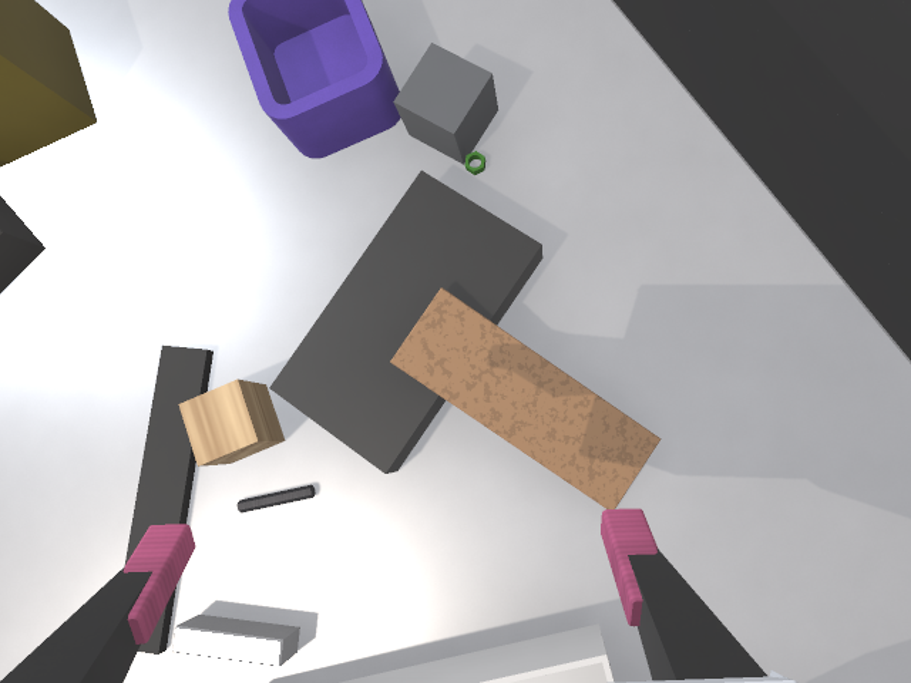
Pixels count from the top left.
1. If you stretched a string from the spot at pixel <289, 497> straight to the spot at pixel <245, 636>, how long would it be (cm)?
6
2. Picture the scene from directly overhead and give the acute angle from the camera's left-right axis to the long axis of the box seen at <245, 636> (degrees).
5
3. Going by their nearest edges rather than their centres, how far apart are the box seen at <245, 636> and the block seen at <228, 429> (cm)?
7
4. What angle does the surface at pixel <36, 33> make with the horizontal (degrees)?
90
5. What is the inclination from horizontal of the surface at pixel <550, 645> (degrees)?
90
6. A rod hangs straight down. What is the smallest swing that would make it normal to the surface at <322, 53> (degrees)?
0
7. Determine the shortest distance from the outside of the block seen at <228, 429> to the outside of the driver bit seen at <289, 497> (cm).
2
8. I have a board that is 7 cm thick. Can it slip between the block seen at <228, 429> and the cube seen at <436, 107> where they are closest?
yes
